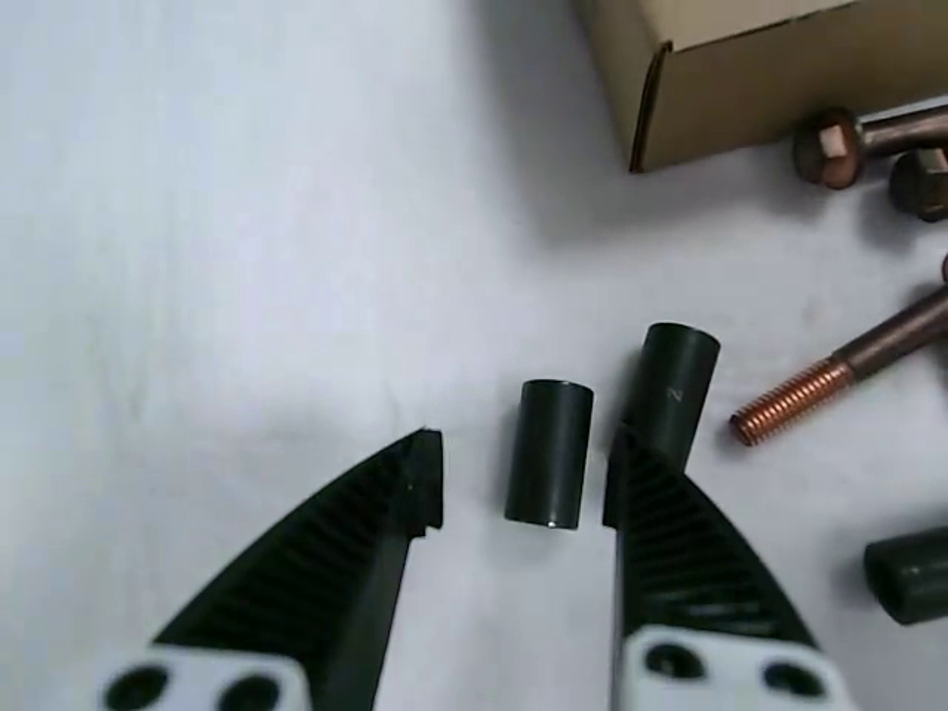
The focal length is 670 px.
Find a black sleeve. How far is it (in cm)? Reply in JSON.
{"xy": [550, 452], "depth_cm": 15.4}
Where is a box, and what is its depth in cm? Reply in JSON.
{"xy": [741, 74], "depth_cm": 15.1}
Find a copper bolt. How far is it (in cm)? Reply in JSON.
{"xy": [845, 372], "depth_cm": 15.7}
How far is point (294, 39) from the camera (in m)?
0.205
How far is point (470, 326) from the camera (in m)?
0.178
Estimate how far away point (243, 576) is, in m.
0.090
